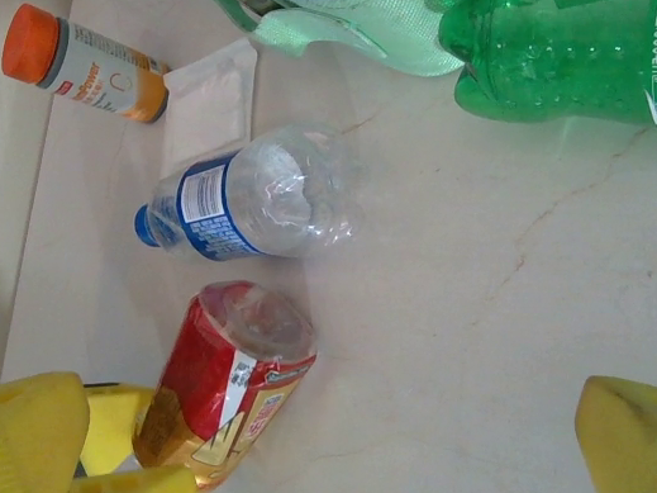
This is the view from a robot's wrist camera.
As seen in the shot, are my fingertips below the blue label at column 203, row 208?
yes
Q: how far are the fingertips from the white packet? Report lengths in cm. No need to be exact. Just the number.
29
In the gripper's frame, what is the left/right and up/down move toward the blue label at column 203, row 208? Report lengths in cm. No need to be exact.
6 left / 3 down
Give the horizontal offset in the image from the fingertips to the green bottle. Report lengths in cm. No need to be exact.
7 right
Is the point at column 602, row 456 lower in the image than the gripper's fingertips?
yes
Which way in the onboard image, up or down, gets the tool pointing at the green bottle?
up
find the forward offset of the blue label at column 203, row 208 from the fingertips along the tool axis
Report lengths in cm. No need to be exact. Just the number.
15
